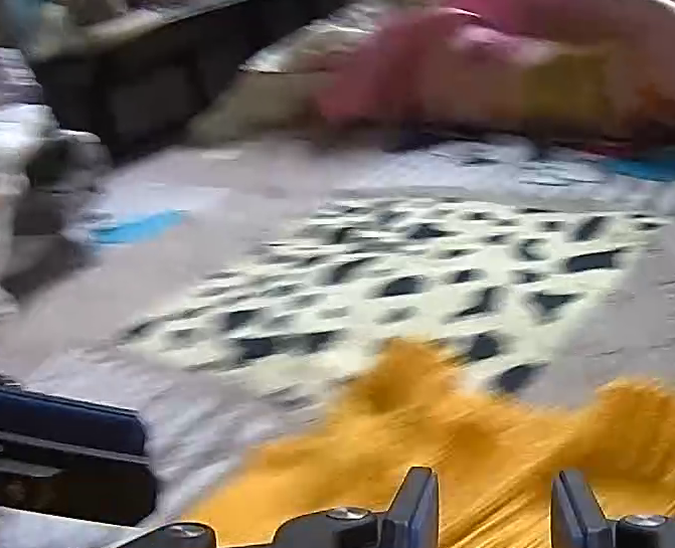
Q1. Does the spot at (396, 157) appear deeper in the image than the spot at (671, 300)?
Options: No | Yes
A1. Yes

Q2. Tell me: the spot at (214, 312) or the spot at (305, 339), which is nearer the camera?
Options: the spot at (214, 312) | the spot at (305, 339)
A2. the spot at (305, 339)

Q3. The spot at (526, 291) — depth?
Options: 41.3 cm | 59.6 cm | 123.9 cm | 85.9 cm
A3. 41.3 cm

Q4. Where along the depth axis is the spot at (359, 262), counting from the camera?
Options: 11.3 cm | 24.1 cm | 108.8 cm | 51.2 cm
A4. 51.2 cm

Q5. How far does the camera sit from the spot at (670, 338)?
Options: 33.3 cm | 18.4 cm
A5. 33.3 cm

